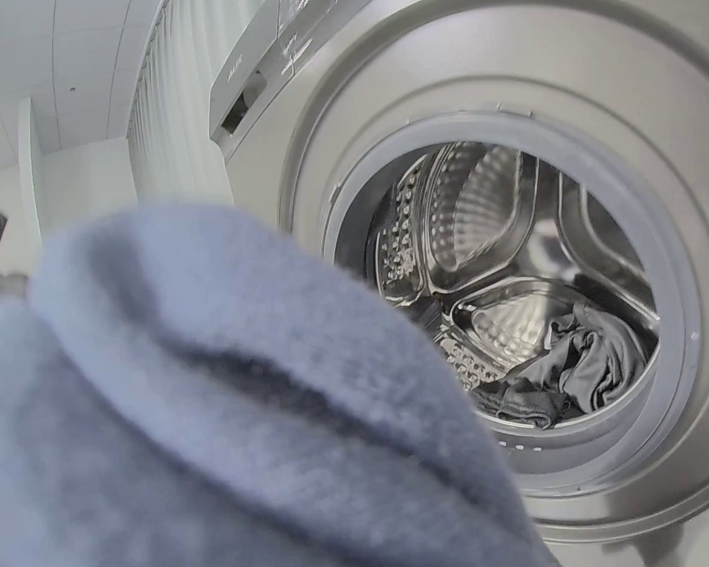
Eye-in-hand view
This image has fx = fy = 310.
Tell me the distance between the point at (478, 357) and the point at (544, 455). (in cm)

around 30.3 cm

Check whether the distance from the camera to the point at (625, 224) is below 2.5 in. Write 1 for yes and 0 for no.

0

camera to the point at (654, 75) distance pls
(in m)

around 0.084 m

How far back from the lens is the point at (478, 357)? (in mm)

around 523 mm

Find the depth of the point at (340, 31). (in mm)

around 200 mm

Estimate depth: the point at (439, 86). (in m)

around 0.175 m

